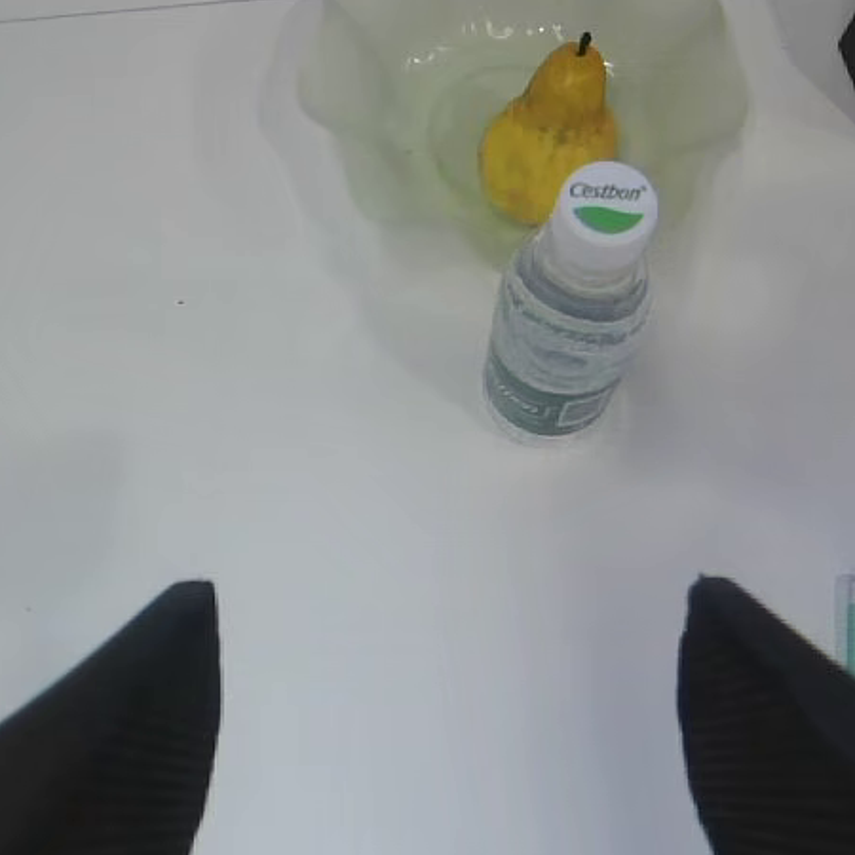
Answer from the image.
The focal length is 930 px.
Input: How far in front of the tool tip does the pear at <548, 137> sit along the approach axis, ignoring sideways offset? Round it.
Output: Around 14 in to go.
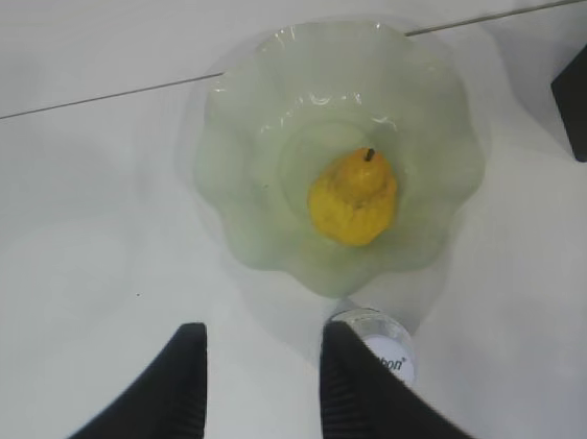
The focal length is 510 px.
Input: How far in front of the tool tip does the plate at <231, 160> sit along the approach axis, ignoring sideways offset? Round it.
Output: Around 12 in to go.
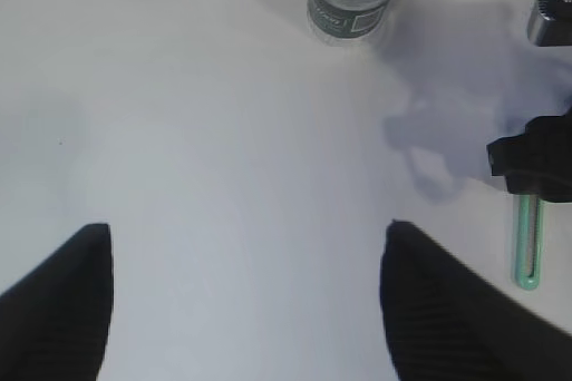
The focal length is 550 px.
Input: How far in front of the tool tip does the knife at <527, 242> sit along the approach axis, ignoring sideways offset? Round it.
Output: Around 10 in to go.
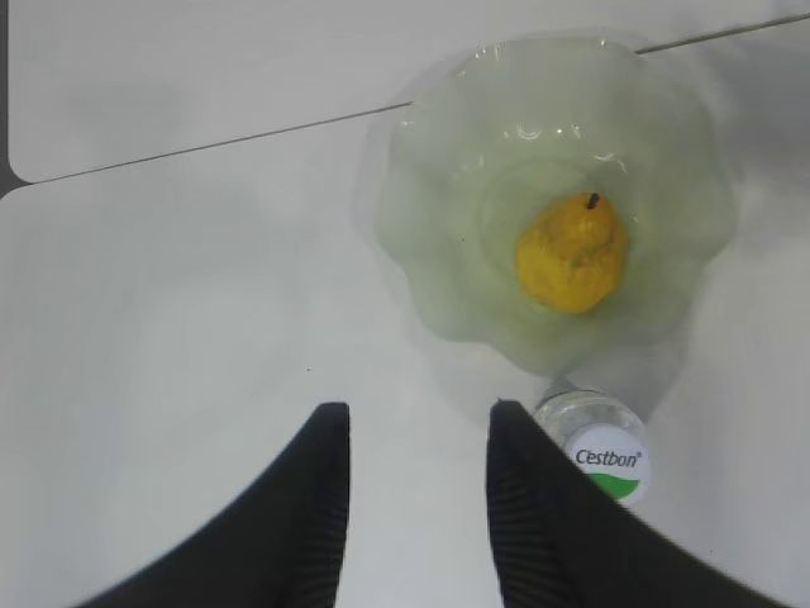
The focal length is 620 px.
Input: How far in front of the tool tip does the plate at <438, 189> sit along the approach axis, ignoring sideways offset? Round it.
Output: Around 13 in to go.
